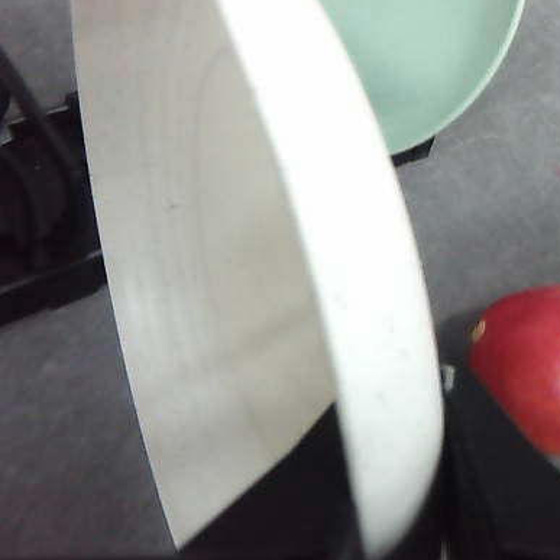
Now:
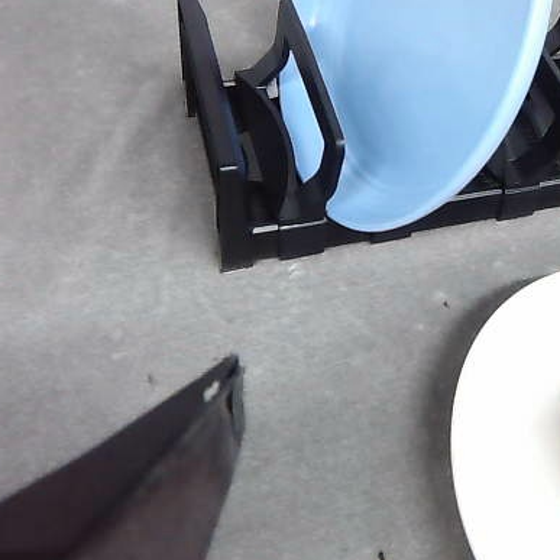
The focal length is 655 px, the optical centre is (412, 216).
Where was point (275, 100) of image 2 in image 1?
out of view
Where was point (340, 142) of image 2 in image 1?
out of view
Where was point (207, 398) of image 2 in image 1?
on the gripper
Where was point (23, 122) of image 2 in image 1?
out of view
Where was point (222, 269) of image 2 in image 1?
out of view
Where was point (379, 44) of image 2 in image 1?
out of view
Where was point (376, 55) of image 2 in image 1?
out of view
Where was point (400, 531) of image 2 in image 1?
out of view
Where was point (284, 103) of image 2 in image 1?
out of view
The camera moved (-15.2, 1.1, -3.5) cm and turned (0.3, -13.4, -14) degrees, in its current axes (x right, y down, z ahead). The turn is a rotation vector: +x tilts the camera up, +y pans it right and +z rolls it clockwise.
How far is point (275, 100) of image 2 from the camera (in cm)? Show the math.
In image 1: out of view, so can't triangulate
Estimated depth ≈ 39.1 cm
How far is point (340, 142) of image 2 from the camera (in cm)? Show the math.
In image 1: out of view, so can't triangulate
Estimated depth ≈ 29.8 cm
